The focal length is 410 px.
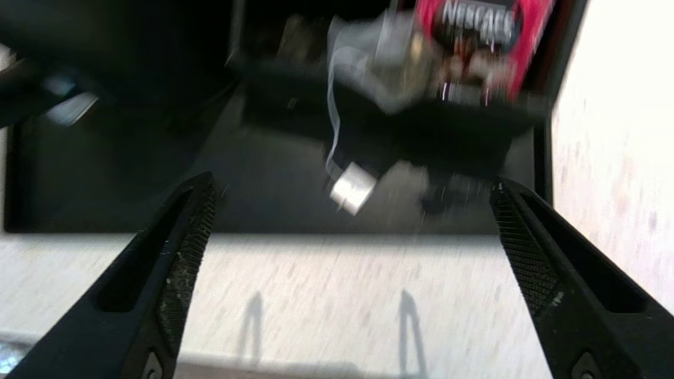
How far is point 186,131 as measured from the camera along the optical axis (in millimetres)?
276

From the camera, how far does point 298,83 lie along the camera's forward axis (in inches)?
8.82

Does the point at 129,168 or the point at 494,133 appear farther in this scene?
the point at 129,168

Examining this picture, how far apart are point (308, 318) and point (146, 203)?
0.14 metres

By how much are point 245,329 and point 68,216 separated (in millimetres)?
148

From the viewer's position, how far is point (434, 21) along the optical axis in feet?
0.72

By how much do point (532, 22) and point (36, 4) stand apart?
0.22 meters

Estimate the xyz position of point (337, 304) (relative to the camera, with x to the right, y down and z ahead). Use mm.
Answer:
(0, 77, 270)

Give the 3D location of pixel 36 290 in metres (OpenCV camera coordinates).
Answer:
(-0.218, 0.073, 0.283)

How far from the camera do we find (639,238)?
25.8cm

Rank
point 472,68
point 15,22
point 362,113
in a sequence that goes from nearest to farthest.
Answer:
point 15,22 < point 472,68 < point 362,113

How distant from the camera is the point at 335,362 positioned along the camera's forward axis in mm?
270

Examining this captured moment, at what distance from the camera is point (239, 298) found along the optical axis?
0.28 metres

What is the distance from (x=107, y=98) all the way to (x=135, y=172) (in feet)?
0.18

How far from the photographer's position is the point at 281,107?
0.27 meters

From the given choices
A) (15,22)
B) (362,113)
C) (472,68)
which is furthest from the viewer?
(362,113)

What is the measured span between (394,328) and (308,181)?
0.368 ft

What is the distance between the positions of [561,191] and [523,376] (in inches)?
4.76

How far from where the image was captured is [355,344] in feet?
0.88

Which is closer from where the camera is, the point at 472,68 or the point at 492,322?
the point at 472,68

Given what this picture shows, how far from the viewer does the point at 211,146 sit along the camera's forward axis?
0.27 meters

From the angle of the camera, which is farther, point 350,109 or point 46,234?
point 46,234

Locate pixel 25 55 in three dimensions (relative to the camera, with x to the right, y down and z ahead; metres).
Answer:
(-0.151, -0.065, 0.194)
